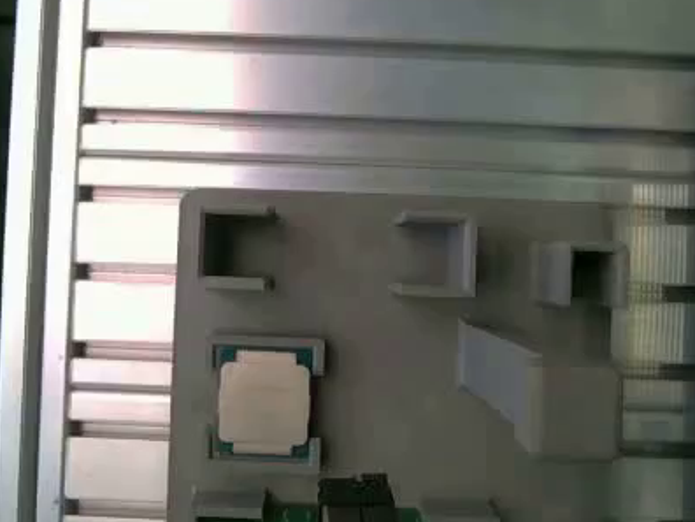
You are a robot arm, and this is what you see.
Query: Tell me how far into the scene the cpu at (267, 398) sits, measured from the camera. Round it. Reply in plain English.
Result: The camera is 0.33 metres from the cpu at (267, 398).
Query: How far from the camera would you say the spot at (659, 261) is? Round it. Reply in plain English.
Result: 0.36 metres from the camera.
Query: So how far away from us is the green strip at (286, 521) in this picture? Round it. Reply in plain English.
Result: The camera is 0.34 metres from the green strip at (286, 521).
